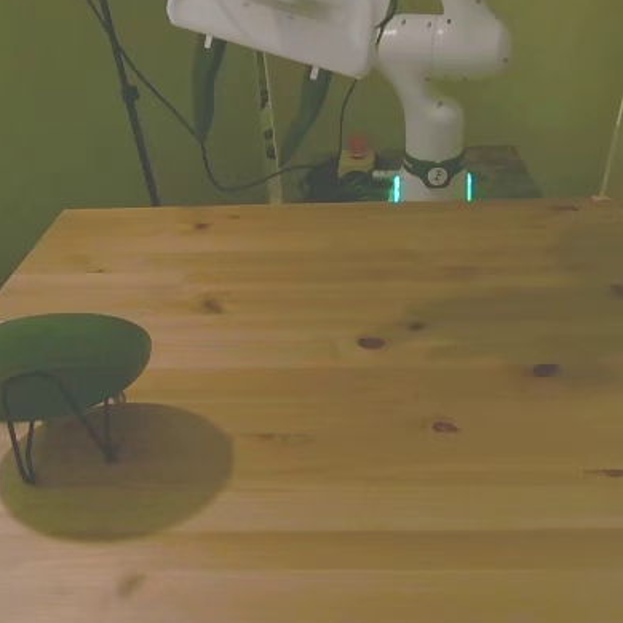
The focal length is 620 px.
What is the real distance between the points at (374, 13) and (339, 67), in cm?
5.6
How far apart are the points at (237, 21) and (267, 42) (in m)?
0.035
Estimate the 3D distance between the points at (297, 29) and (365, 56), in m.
0.066
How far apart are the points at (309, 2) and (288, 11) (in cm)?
2.1
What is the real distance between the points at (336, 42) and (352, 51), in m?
0.017
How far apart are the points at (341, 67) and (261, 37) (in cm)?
8.0
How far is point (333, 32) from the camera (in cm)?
55.7
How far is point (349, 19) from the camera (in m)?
0.552
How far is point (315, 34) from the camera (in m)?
0.561
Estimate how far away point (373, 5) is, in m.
0.547
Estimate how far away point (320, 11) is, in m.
0.559
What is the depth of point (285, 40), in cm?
56.8
